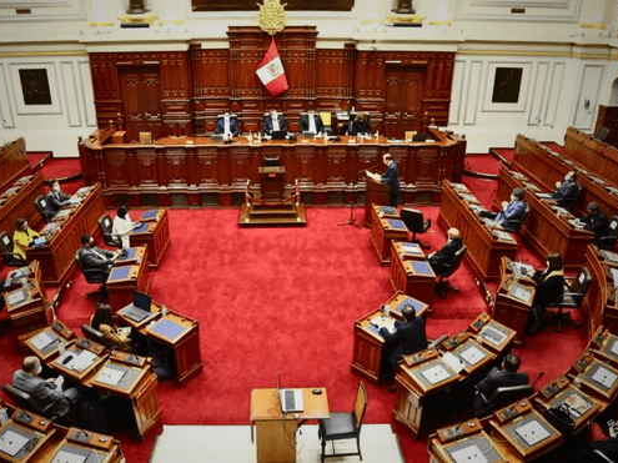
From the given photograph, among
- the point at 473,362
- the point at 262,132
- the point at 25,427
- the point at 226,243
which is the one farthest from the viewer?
the point at 262,132

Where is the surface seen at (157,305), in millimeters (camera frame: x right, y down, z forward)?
(-2071, 1008, 7458)

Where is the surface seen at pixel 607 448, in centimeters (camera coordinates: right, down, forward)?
(275, 201, 520)

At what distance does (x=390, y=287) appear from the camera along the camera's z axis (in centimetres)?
928

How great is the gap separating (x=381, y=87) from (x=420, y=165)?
3.69m

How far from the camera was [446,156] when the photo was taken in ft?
41.0

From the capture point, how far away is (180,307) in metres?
8.63

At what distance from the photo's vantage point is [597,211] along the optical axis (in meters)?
9.49

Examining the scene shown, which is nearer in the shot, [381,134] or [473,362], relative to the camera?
[473,362]

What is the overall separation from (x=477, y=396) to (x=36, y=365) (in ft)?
15.8

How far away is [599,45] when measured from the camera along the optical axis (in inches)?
586

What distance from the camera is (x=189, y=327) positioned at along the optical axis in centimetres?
695

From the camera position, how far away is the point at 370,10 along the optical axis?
14906 mm

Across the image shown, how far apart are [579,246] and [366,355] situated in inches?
182

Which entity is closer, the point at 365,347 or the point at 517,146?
the point at 365,347

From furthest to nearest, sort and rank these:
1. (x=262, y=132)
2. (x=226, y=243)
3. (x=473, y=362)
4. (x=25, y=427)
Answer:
1. (x=262, y=132)
2. (x=226, y=243)
3. (x=473, y=362)
4. (x=25, y=427)

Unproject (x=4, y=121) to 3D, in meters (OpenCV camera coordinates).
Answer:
(-8.63, -3.11, 15.26)

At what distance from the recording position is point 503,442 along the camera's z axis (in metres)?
5.31

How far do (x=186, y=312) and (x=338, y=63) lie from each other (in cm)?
920

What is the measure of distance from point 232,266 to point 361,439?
14.8 feet

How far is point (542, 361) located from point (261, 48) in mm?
10705

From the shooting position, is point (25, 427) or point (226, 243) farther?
point (226, 243)

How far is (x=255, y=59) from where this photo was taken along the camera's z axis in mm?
14750
